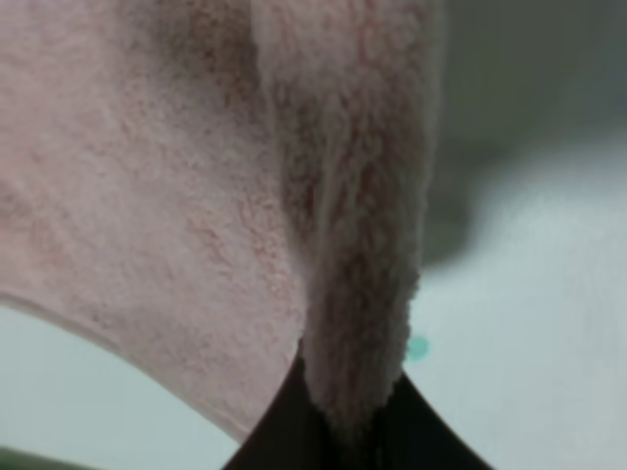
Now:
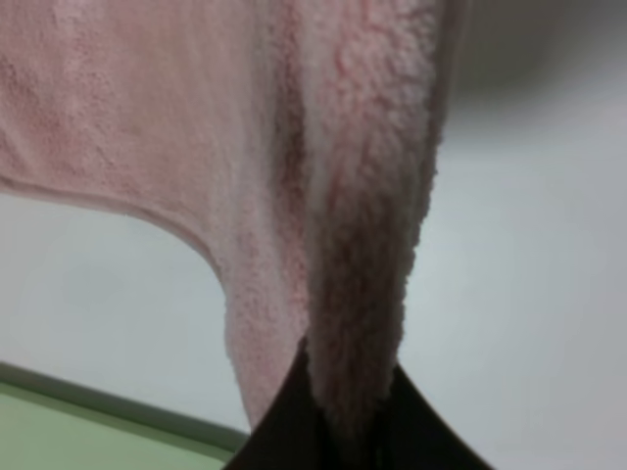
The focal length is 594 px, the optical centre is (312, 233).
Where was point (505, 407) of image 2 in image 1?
out of view
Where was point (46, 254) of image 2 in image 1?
[28, 349]
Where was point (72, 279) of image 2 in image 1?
[69, 377]
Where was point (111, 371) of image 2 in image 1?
out of view
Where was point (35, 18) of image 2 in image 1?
out of view
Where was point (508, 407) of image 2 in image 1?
out of view
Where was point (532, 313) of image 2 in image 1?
out of view
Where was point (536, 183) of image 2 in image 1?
out of view
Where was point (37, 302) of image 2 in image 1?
[33, 404]
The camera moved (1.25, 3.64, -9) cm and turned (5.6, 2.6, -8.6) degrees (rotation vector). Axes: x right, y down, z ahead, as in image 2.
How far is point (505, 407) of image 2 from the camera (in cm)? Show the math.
Match in image 1: out of view, so can't triangulate
Depth by eye ≈ 25.2 cm
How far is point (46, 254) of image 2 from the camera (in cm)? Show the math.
Match in image 1: (28, 349)
Lens distortion: small
Corrected for the turn = (28, 349) rotated by (-5.6, -2.6, 8.6) degrees = (-32, 366)
Parallax in y = 366 - 254 = 112 px
Pixels from centre = 366 - 233 = 133 px
Depth = (focal length · move down - pixels from centre · move ahead) / parallax = (594 · 3.64 - 133 · (-9)) / 112 = (2162.16 - (-1197)) / 112 = 3359.16 / 112 = 30.0 cm
